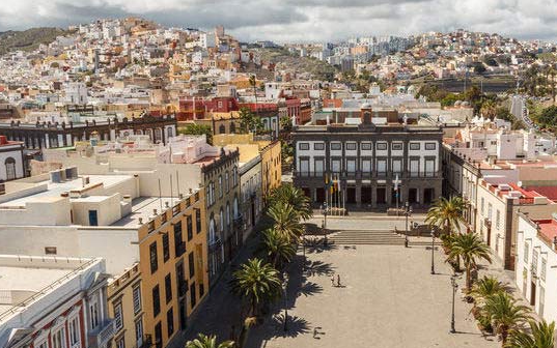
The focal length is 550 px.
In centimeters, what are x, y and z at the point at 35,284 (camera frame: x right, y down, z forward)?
(-1176, 538, 2739)

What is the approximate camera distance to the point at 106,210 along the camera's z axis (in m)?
35.9

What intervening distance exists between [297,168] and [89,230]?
144ft

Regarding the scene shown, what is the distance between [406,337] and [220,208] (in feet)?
68.3

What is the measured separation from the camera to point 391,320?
41.5 m

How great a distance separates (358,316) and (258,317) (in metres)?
7.76

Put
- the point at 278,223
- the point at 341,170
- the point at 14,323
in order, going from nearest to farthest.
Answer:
the point at 14,323, the point at 278,223, the point at 341,170

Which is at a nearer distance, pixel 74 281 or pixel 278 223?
pixel 74 281

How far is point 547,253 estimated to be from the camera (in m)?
37.7

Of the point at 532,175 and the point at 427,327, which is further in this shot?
the point at 532,175

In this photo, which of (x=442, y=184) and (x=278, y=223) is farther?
(x=442, y=184)

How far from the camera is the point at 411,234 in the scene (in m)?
62.8

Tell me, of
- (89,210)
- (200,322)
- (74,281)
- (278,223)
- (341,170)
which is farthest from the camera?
(341,170)

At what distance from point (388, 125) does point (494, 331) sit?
39583mm

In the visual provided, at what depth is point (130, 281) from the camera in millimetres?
31412

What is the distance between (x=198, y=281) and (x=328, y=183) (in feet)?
107

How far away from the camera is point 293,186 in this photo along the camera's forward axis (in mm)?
67261

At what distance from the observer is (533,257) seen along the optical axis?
134 feet

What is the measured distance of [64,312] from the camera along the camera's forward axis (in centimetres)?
2521

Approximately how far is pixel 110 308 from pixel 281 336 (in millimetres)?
14761

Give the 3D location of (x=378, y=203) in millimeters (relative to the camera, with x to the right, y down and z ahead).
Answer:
(13754, 4084, 74835)

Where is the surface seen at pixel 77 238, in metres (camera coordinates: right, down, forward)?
(-12.10, 3.92, 33.88)

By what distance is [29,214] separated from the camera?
113 ft
